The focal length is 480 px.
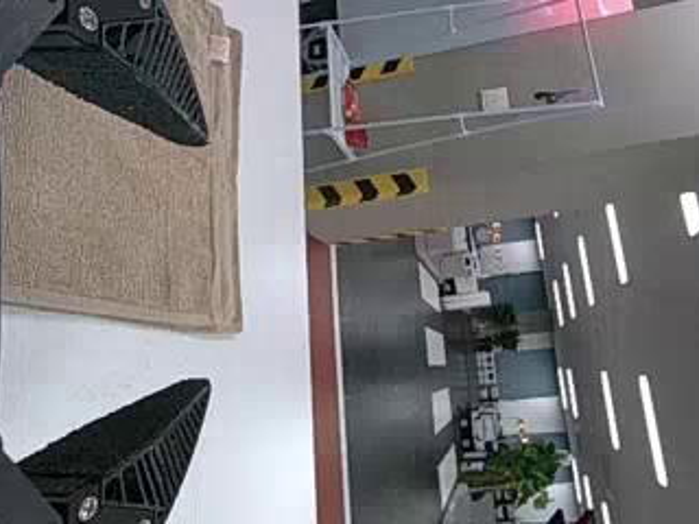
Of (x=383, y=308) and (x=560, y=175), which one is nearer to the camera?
(x=560, y=175)

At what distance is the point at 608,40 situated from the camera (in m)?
2.072

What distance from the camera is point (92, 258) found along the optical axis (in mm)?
315

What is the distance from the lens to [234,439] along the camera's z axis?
445 mm

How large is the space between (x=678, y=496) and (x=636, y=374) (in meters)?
1.521

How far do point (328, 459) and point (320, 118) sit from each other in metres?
1.968

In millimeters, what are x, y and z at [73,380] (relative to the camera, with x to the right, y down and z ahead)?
(-163, 71, 297)

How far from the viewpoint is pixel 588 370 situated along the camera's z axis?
28.922 ft

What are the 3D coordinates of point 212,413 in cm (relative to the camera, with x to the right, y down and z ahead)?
(-11.5, 13.0, 41.8)

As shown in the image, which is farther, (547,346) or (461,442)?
(547,346)

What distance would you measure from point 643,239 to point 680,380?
5.084ft

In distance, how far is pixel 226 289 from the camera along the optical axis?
0.453 m

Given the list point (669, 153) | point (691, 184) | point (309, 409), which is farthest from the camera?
point (691, 184)

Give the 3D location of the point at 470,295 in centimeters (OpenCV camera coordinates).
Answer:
(232.9, 64.6, 890.1)

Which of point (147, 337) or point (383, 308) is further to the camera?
point (383, 308)

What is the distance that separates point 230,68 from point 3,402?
1.250 feet

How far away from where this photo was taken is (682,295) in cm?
402.2

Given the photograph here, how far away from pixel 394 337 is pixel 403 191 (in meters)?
2.822

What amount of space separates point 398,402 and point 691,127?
3508 mm

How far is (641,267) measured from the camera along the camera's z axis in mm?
5110

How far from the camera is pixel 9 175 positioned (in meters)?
0.270

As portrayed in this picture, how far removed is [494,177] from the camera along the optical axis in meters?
2.207

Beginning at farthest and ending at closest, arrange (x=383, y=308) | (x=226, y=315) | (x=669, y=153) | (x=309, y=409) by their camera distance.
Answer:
(x=383, y=308)
(x=669, y=153)
(x=309, y=409)
(x=226, y=315)
